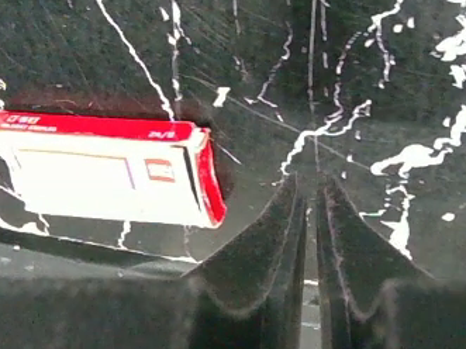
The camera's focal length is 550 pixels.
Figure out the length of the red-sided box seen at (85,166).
about 70 mm
